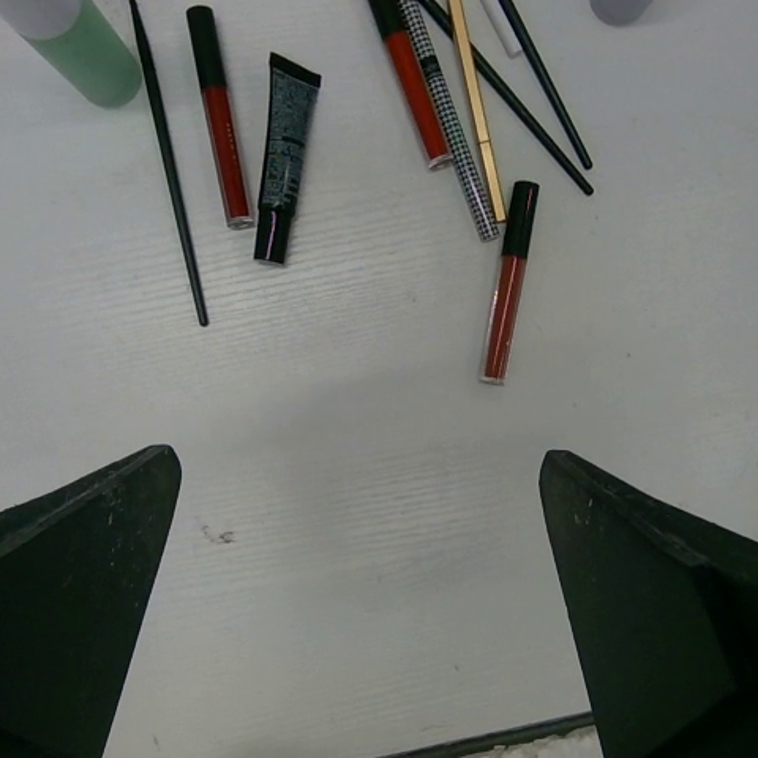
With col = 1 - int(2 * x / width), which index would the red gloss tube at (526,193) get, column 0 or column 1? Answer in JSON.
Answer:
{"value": "column 0"}
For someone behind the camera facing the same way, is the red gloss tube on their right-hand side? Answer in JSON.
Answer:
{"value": "yes"}
